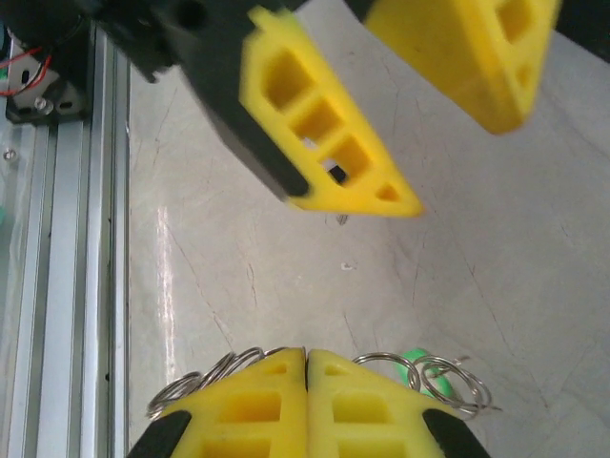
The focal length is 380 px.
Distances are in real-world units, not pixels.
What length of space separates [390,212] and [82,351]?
0.864ft

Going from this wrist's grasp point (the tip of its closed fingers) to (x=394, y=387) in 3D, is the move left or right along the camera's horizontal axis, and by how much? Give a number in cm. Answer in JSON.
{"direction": "right", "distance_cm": 1.6}

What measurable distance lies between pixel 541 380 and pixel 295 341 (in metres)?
0.169

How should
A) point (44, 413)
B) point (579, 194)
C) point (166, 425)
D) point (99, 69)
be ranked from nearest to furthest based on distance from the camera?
point (166, 425) → point (44, 413) → point (579, 194) → point (99, 69)

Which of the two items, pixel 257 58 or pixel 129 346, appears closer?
pixel 257 58

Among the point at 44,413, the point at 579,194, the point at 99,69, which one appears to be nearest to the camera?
the point at 44,413

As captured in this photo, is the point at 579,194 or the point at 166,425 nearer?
the point at 166,425

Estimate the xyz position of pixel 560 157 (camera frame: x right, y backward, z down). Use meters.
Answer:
(0.210, -0.300, -0.058)

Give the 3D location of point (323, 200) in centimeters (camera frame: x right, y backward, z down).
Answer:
(0.5, -9.0, -0.7)

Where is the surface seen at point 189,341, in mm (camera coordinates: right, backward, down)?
(-79, -266, 79)

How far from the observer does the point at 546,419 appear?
0.803 feet

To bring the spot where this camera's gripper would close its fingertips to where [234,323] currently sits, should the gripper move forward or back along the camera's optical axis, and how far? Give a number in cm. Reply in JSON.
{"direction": "forward", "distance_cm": 17.6}

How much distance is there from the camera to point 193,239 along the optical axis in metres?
0.288

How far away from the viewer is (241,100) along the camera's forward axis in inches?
3.08

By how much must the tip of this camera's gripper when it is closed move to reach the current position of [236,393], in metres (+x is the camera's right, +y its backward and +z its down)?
(-0.014, 0.022, -0.004)

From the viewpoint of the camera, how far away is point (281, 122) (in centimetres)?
8.1

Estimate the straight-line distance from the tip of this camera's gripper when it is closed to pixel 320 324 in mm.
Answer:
177

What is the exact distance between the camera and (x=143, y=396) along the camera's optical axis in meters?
0.256

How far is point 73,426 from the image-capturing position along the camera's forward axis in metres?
0.251

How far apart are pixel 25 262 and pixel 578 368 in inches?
16.10

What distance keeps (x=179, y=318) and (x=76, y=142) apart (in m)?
0.179

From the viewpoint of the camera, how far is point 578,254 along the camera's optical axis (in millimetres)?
276

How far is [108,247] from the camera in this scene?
292mm

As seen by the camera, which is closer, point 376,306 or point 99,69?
point 376,306

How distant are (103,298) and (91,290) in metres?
0.011

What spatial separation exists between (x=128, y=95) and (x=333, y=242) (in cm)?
22.4

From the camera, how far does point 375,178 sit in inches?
3.64
